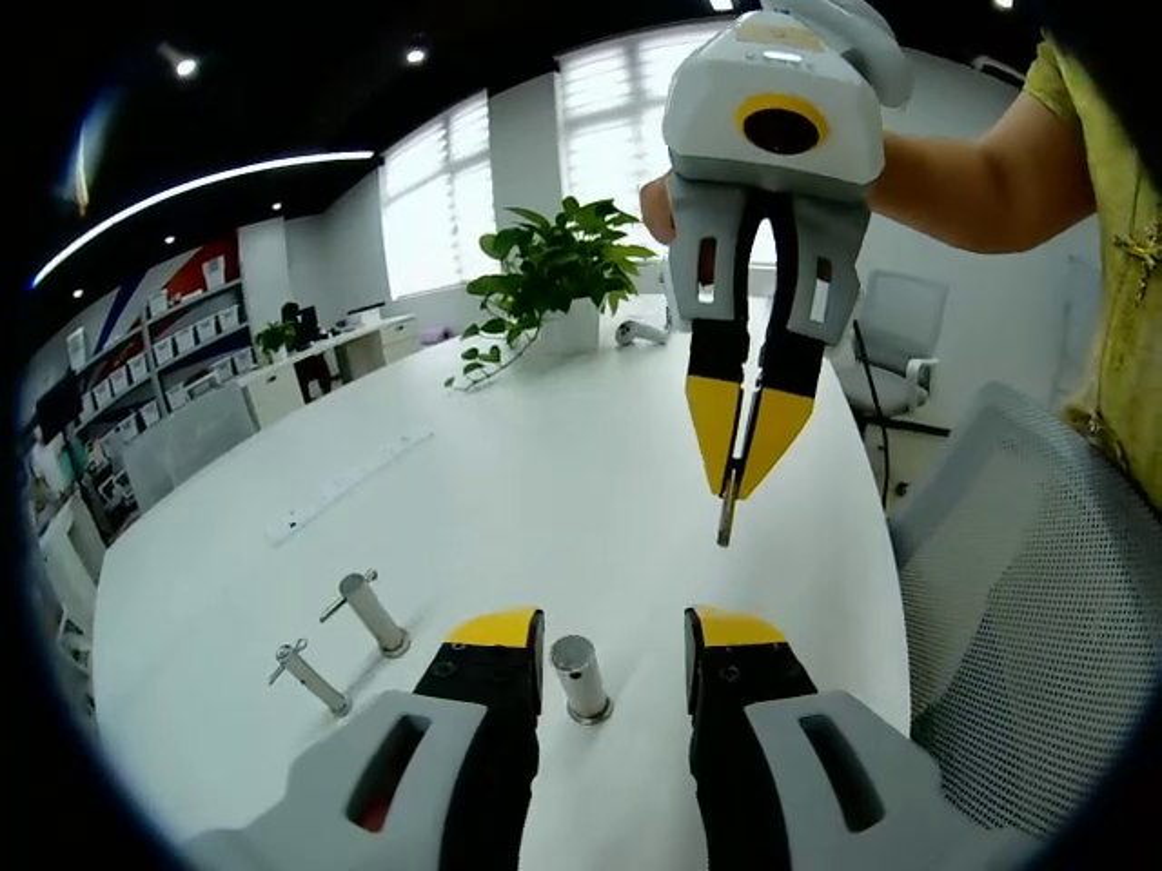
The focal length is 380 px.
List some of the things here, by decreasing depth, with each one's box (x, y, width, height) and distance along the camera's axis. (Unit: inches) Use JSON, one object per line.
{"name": "white window blind", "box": [381, 94, 113, 204], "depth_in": 103.7}
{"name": "gray mesh chair", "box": [837, 270, 111, 149], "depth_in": 49.0}
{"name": "green potted plant", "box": [459, 196, 196, 192], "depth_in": 26.9}

